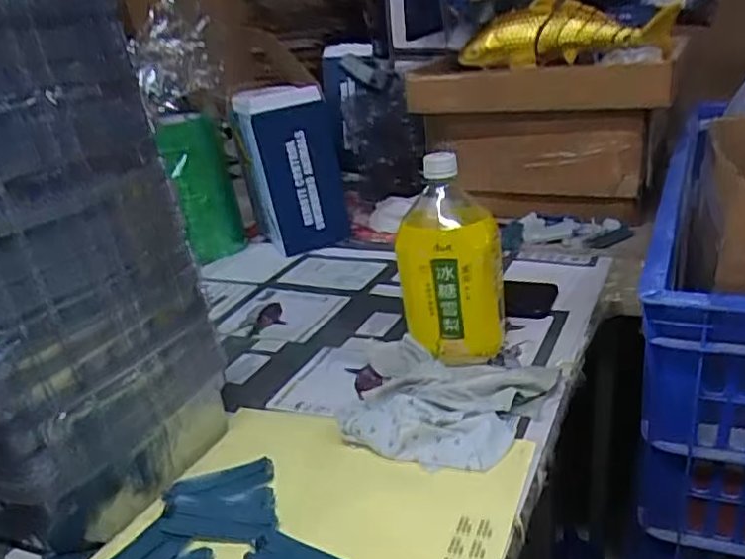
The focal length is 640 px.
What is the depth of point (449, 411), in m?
0.57
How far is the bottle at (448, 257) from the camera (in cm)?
64.0
